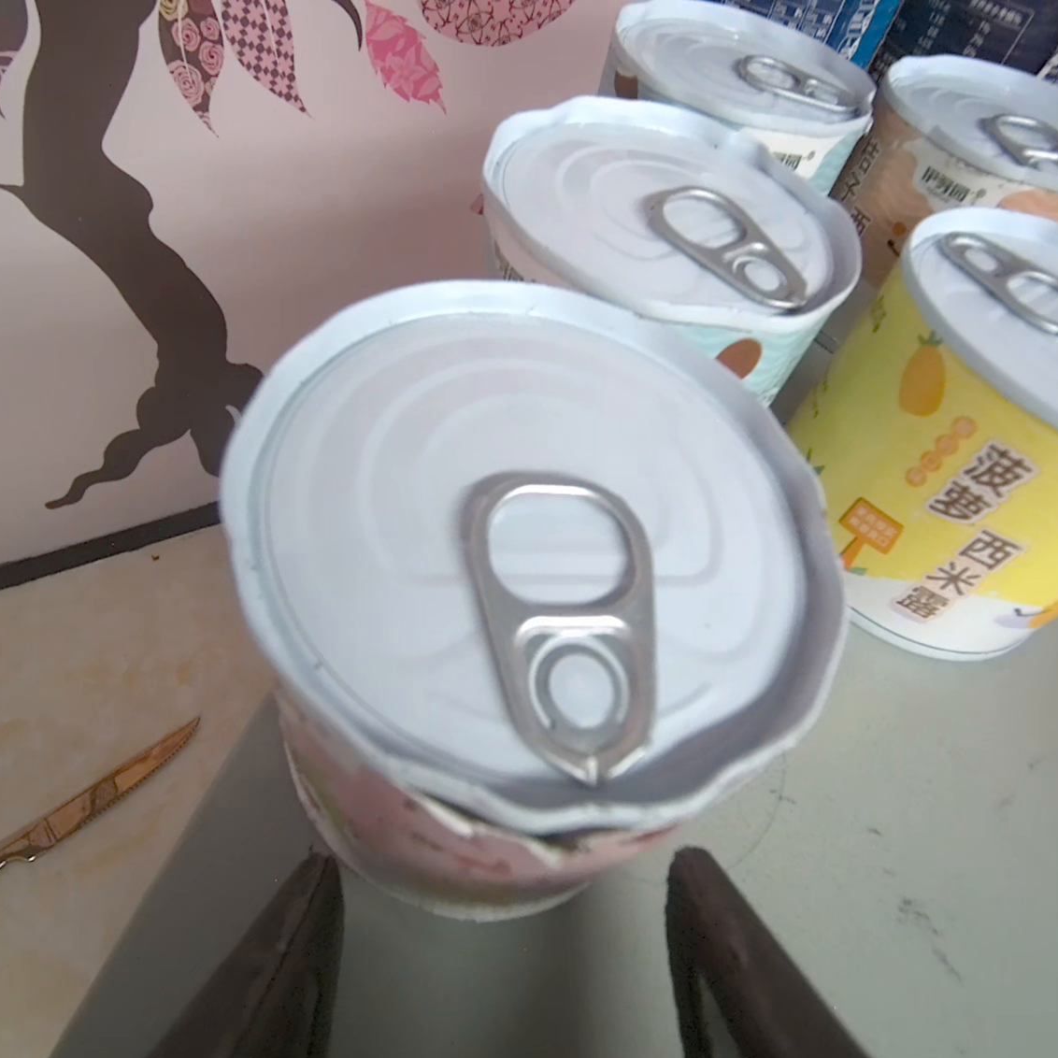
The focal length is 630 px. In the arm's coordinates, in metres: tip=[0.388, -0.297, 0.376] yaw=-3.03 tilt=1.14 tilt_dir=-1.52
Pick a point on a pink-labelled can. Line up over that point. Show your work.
Pink-labelled can: at (540, 578)
Where the gripper would land: (493, 896)
Offset right in the picture ≈ -0.001 m
Offset up in the picture ≈ 0.021 m
Picture right, in the arm's axes = (cos(yaw), sin(yaw)) = (cos(-3.03), sin(-3.03)) = (-0.994, -0.111)
Picture up, in the arm's axes = (-sin(yaw), cos(yaw)) = (0.111, -0.994)
Move = offset right × picture right + offset up × picture up = -0.001 × (-0.994, -0.111) + 0.021 × (0.111, -0.994) = (0.003, -0.021) m
Target = tip + move = (0.388, -0.297) + (0.003, -0.021) = (0.391, -0.318) m
Distance to move = √(0.003² + (-0.021)²) = 0.021 m
Already lined up (within 0.02 m)? 0.021 ≥ 0.02, so no
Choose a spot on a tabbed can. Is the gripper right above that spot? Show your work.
Tabbed can: at (1045, 414)
Where the gripper would land: (493, 896)
Offset right in the picture ≈ 0.087 m
Offset up in the picture ≈ 0.059 m
Picture right, in the arm's axes = (cos(yaw), sin(yaw)) = (cos(-3.03), sin(-3.03)) = (-0.994, -0.111)
Picture up, in the arm's axes = (-sin(yaw), cos(yaw)) = (0.111, -0.994)
Move = offset right × picture right + offset up × picture up = 0.087 × (-0.994, -0.111) + 0.059 × (0.111, -0.994) = (-0.080, -0.068) m
Target = tip + move = (0.388, -0.297) + (-0.080, -0.068) = (0.308, -0.365) m
Distance to move = √((-0.080)² + (-0.068)²) = 0.105 m
Lined up (within 0.02 m)? 0.105 ≥ 0.02, so no
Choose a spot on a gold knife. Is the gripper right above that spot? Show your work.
Gold knife: at (30, 843)
Where the gripper would land: (493, 896)
Offset right in the picture ≈ -0.247 m
Offset up in the picture ≈ 0.086 m
Picture right, in the arm's axes = (cos(yaw), sin(yaw)) = (cos(-3.03), sin(-3.03)) = (-0.994, -0.111)
Picture up, in the arm's axes = (-sin(yaw), cos(yaw)) = (0.111, -0.994)
Move = offset right × picture right + offset up × picture up = -0.247 × (-0.994, -0.111) + 0.086 × (0.111, -0.994) = (0.255, -0.058) m
Target = tip + move = (0.388, -0.297) + (0.255, -0.058) = (0.643, -0.355) m
Distance to move = √(0.255² + (-0.058)²) = 0.262 m
Lined up (within 0.02 m)? 0.262 ≥ 0.02, so no
